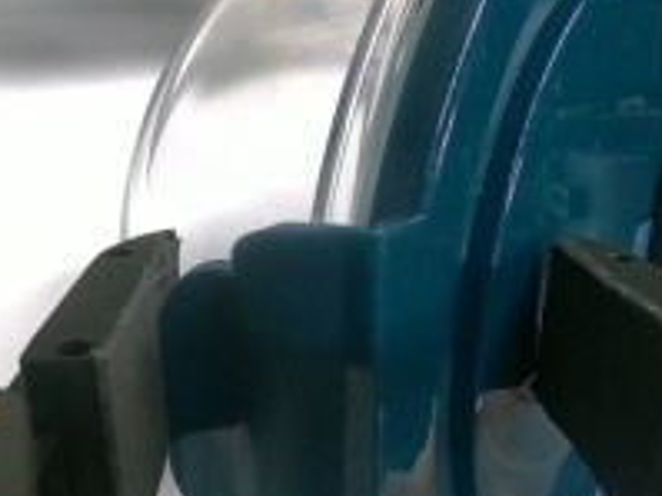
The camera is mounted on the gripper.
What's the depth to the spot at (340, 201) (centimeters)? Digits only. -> 9.2
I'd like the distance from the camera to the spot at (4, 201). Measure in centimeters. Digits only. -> 17.8
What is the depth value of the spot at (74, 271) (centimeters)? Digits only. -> 18.3
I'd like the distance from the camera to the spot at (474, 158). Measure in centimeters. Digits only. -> 9.3
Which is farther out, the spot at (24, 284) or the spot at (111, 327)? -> spot at (24, 284)
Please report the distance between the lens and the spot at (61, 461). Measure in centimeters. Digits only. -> 7.5
